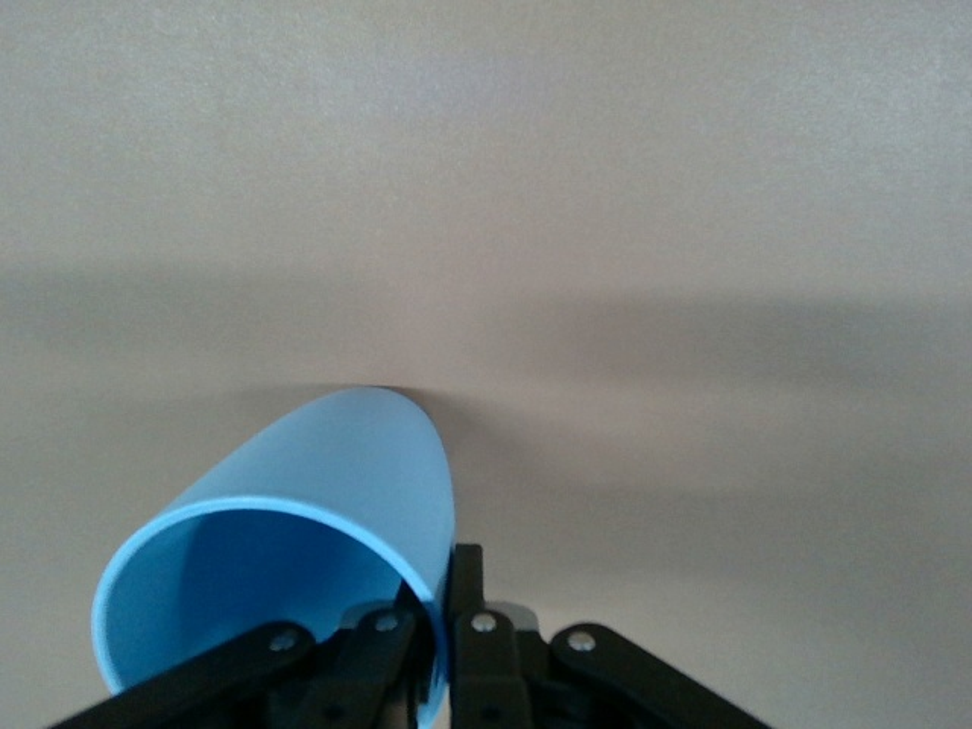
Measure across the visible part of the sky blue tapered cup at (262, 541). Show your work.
Actual size ≈ 6.3 cm
Edges: (141, 528), (449, 561)
Size in pixels = √((449 - 141)² + (561 - 528)²) = 310 px
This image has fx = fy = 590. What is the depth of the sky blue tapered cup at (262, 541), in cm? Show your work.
Distance from the camera = focal length × actual size / size in pixels = 590 × 6.3 / 310 = 12.0 cm
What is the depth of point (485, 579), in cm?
23.9
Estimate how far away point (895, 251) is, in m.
0.195
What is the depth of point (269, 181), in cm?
19.9
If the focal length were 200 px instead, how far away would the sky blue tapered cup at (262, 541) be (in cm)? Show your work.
Distance from the camera = focal length × actual size / size in pixels = 200 × 6.3 / 310 = 4.1 cm
